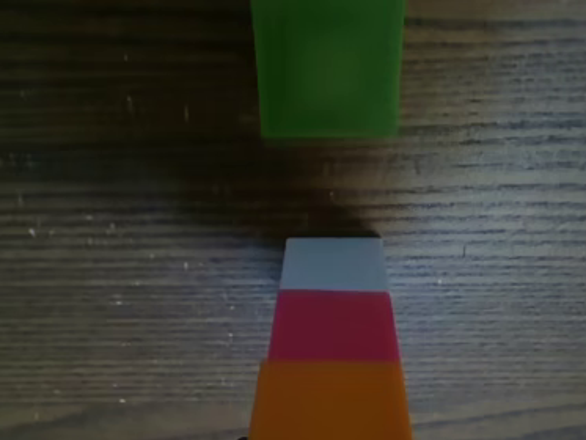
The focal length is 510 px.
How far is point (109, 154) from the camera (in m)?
0.126
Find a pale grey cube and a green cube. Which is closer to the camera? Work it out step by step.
Pale grey cube: at (335, 264), depth ≈ 12.6 cm
Green cube: at (329, 66), depth ≈ 8.9 cm
Depths: 8.9 < 12.6
Closer: green cube
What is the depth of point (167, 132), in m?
0.123
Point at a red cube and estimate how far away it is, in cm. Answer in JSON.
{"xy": [333, 326], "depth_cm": 10.6}
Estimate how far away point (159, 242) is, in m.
0.140
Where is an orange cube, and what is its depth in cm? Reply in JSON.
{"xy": [329, 428], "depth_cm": 8.3}
